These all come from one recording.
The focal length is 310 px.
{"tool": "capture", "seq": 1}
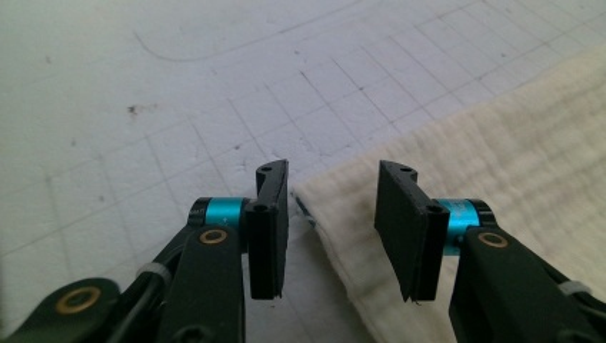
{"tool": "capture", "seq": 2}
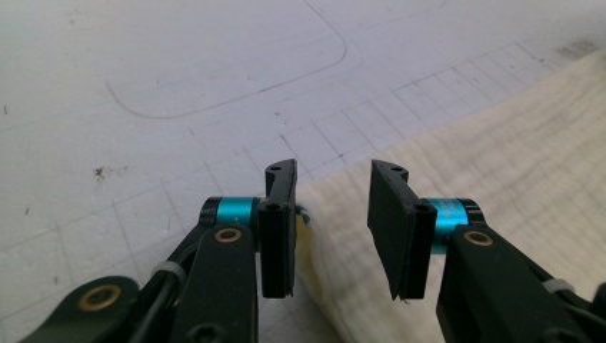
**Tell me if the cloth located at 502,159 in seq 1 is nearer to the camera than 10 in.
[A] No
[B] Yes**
B

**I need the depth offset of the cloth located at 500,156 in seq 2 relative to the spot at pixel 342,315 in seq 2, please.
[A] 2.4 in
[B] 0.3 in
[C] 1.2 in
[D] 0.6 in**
A

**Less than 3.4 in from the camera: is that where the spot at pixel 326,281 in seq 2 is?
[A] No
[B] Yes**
A

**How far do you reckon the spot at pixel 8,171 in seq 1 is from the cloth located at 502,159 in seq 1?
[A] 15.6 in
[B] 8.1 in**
B

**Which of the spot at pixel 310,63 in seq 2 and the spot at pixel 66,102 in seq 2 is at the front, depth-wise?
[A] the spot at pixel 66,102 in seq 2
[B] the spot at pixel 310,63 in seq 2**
A

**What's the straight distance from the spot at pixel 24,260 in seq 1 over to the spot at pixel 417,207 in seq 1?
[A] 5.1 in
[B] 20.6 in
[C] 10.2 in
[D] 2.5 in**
A

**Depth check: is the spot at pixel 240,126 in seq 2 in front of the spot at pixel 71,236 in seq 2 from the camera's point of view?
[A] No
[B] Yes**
A

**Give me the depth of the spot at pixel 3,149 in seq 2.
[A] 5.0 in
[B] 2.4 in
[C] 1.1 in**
A

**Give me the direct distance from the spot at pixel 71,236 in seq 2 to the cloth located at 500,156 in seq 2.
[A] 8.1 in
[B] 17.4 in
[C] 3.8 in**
A

